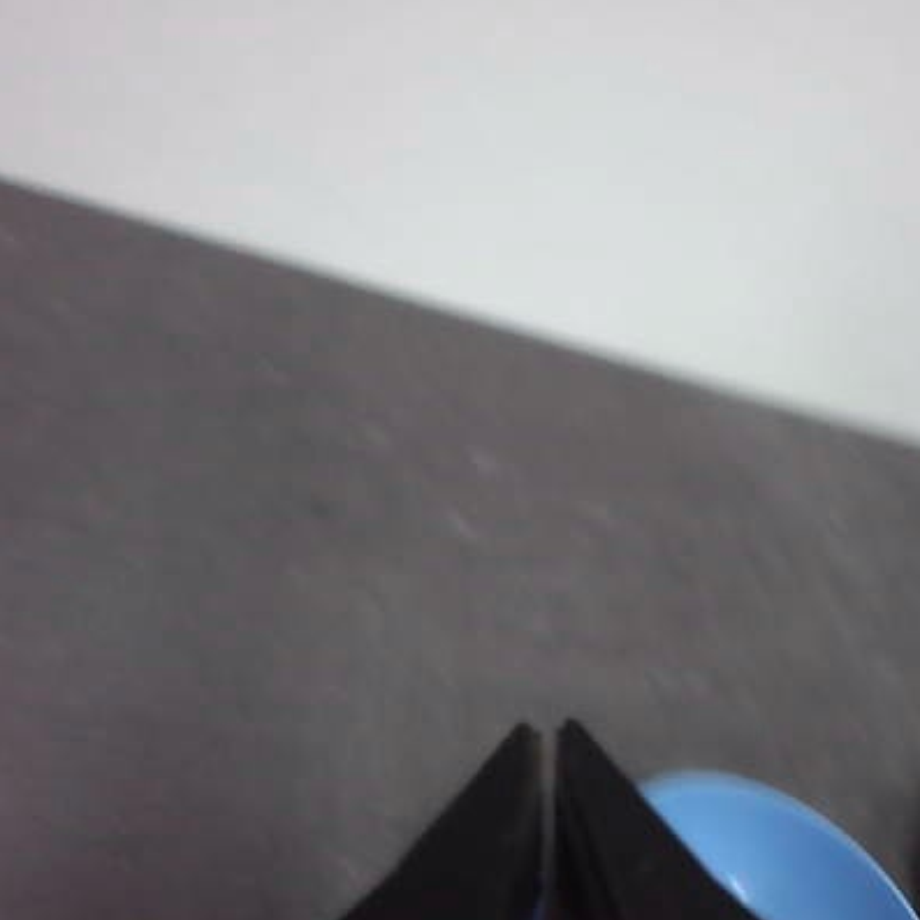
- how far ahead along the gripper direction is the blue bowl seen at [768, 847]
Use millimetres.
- 234 millimetres
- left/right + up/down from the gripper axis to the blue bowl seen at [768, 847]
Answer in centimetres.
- 8.4 centimetres right, then 20.0 centimetres down
